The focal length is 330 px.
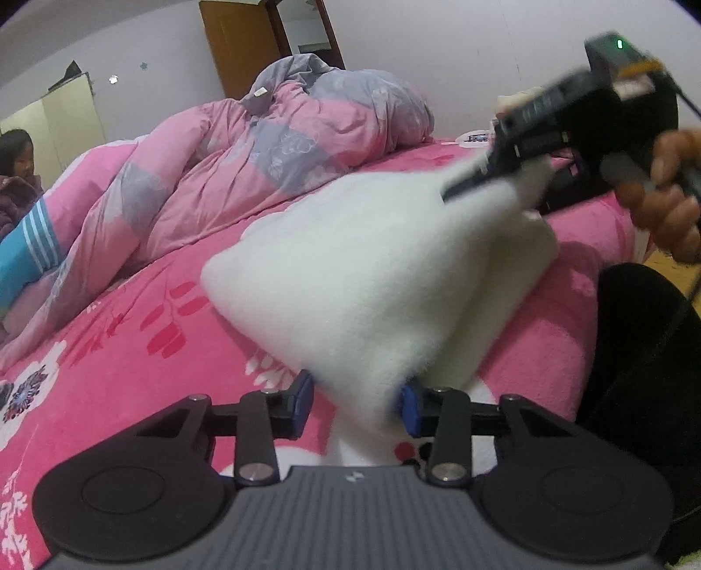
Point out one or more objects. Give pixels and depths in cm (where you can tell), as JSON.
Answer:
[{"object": "person", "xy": [18, 171]}, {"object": "dark-clad leg", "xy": [649, 373]}, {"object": "pink flowered bed cover", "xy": [110, 360], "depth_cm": 32.6}, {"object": "fluffy white garment", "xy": [351, 263]}]

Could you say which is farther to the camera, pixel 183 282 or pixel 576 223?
pixel 183 282

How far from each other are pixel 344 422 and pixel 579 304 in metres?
0.19

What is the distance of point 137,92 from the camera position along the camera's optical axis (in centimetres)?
168.5

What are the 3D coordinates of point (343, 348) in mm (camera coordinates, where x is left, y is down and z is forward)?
(4, 22, 150)

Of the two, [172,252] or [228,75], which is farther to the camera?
[228,75]

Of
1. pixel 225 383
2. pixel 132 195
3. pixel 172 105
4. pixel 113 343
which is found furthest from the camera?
pixel 172 105

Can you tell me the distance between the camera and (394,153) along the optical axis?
83.0 centimetres

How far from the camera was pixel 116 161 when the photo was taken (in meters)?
0.61

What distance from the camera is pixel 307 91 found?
0.82m

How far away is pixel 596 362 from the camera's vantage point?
189 mm

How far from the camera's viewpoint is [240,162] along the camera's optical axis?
0.69m

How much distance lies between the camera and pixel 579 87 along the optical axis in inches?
4.64

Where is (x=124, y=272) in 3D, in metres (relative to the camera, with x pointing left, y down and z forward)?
(0.549, -0.069, 0.646)

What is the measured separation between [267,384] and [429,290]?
0.428 ft

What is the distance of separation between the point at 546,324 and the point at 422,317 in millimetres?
105

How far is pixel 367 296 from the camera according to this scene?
6.12 inches

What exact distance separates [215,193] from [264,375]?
561 millimetres
